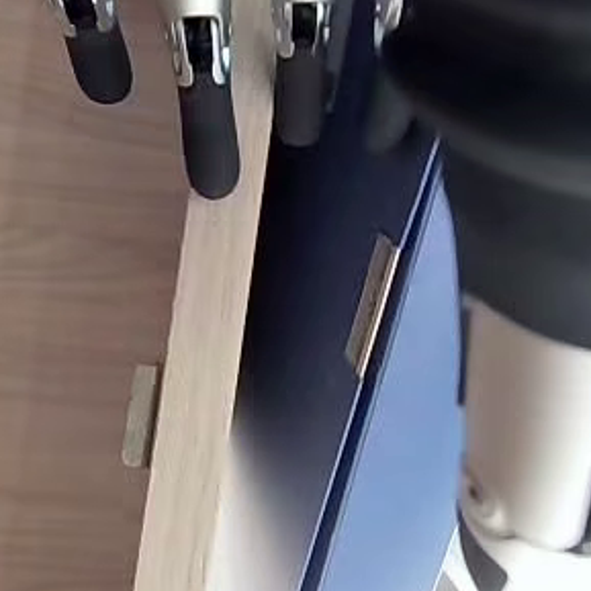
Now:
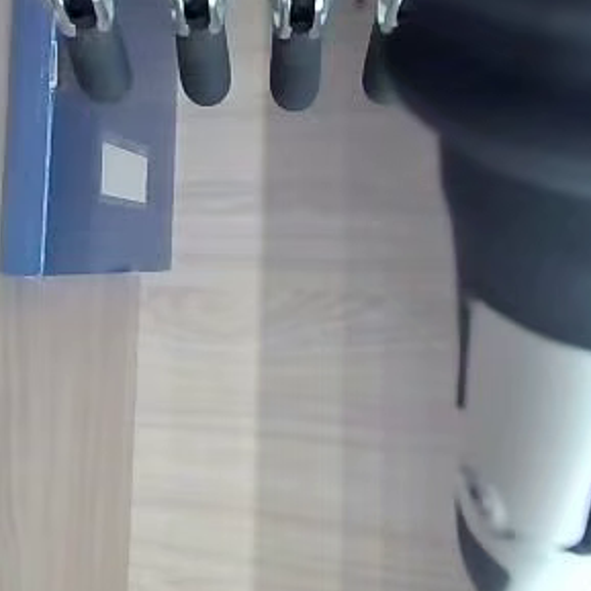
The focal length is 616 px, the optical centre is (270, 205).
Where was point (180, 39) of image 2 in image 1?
moved
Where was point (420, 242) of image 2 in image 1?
[101, 168]
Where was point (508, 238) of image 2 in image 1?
on the gripper
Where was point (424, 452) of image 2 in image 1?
[74, 404]
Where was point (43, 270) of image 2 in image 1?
out of view
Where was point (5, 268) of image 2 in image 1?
out of view
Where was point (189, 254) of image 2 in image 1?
out of view
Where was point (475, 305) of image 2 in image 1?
on the gripper
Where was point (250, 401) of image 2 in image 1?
out of view
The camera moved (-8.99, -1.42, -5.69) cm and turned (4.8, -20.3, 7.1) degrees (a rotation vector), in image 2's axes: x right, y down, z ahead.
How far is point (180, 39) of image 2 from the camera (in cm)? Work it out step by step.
In image 1: it moved, so can't triangulate
Depth ≈ 17.0 cm
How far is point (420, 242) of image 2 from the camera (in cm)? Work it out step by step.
In image 1: (101, 168)
Lens distortion: small
Without the rotation = (101, 168) rotated by (-4.8, 20.3, -7.1) degrees = (323, 228)
Disparity in x = 323 − 420 = -97 px
Pixels from centre = 323 − 270 = 53 px
Depth = (focal length × move right − pixels from centre × move ahead) ÷ disparity = (616 × (-8.99) − 53 × (-5.69)) ÷ (-97) = (-5537.84 − (-301.57)) ÷ (-97) = -5236.27 ÷ (-97) = 54.0 cm
